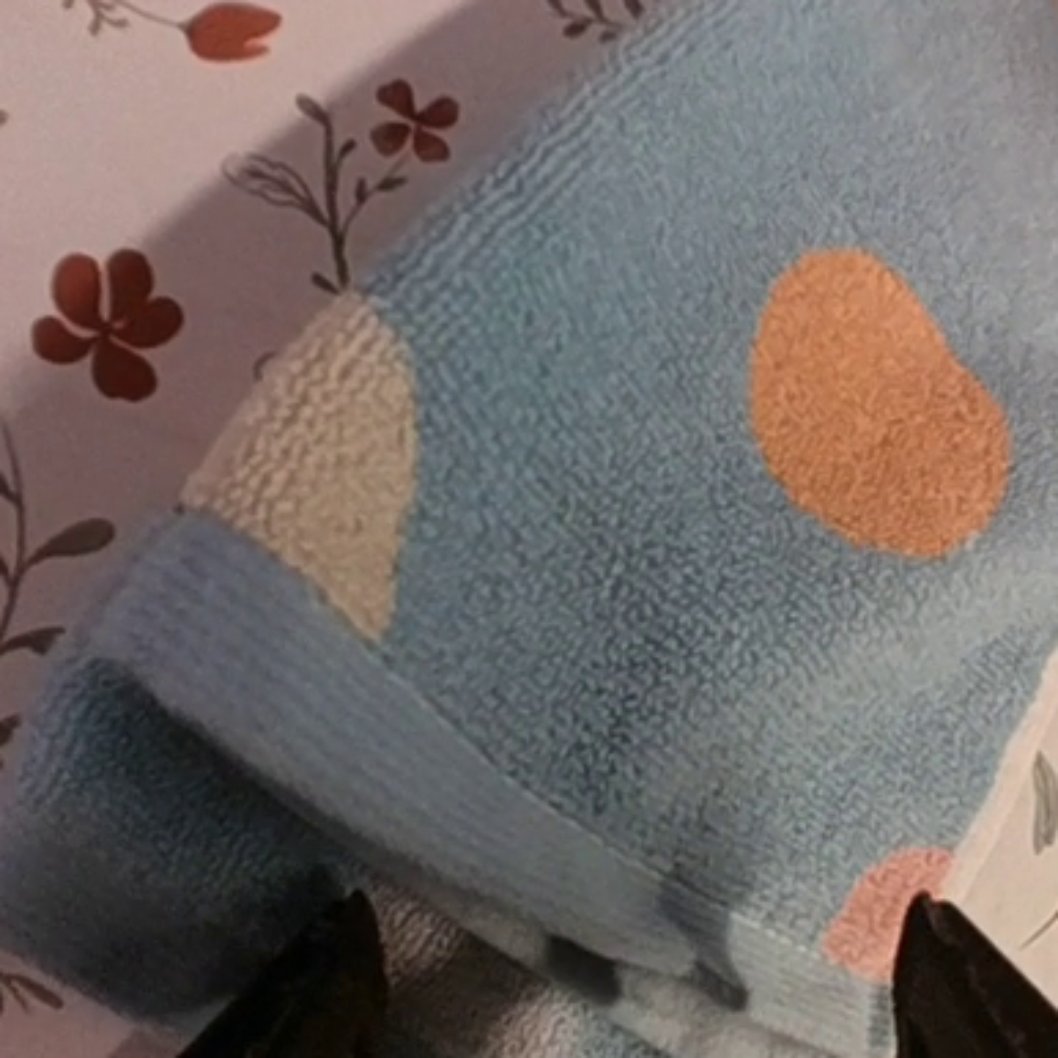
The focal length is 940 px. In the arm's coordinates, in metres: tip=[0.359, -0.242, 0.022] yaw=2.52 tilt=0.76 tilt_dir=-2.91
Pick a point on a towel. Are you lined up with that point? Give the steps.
Towel: at (812, 464)
Spot straight below the gripper: (633, 945)
Error right in the image ~ 0.027 m
Error up in the image ~ 0.055 m
Image right, in the arm's axes = (cos(yaw), sin(yaw)) = (cos(2.52), sin(2.52)) = (-0.813, 0.582)
Image up, in the arm's axes = (-sin(yaw), cos(yaw)) = (-0.582, -0.813)
Move = error right * image right + error up * image up = 0.027 * (-0.813, 0.582) + 0.055 * (-0.582, -0.813) = (-0.054, -0.029) m
Target = tip + move = (0.359, -0.242) + (-0.054, -0.029) = (0.305, -0.271) m
Distance to move = sqrt((-0.054)**2 + (-0.029)**2) = 0.061 m
Lined up (within 0.02 m)? 0.061 >= 0.02, so no
